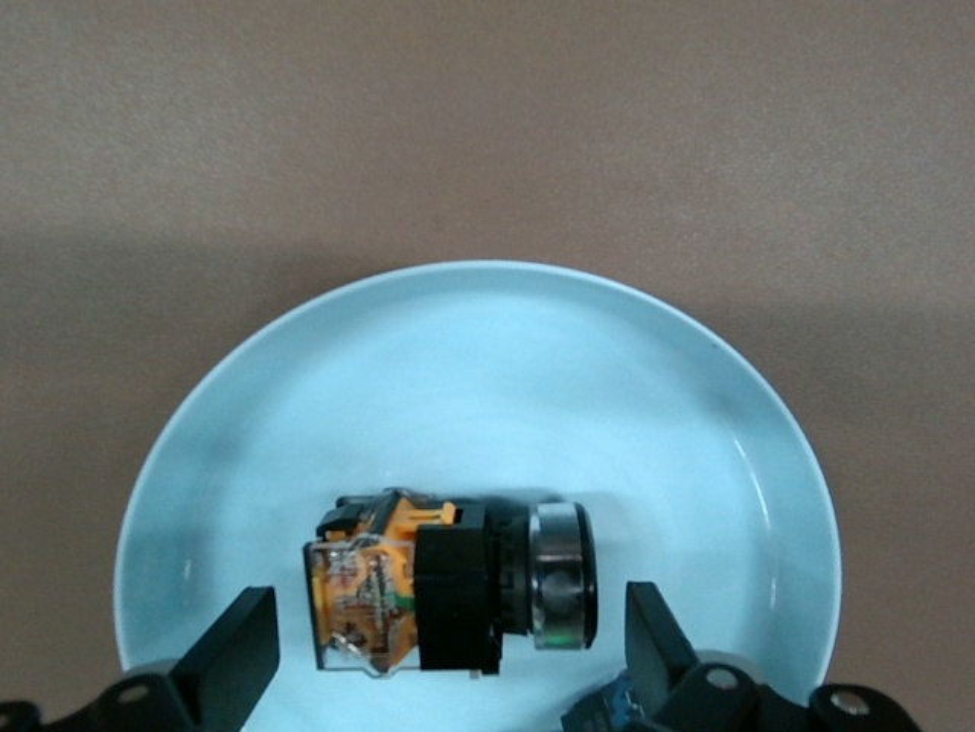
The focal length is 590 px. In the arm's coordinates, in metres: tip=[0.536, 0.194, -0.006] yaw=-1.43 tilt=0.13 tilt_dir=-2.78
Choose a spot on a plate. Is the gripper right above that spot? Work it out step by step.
Plate: at (459, 377)
Spot straight below the gripper: (455, 596)
Offset right in the picture: about 0.004 m
Offset up in the picture: about 0.061 m
Picture right, in the arm's axes = (cos(yaw), sin(yaw)) = (cos(-1.43), sin(-1.43)) = (0.140, -0.990)
Picture up, in the arm's axes = (-sin(yaw), cos(yaw)) = (0.990, 0.140)
Move = offset right * picture right + offset up * picture up = 0.004 * (0.140, -0.990) + 0.061 * (0.990, 0.140) = (0.061, 0.005) m
Target = tip + move = (0.536, 0.194) + (0.061, 0.005) = (0.597, 0.199) m
Distance to move = sqrt(0.061^2 + 0.005^2) = 0.061 m
Lined up (within 0.02 m)? 0.061 >= 0.02, so no
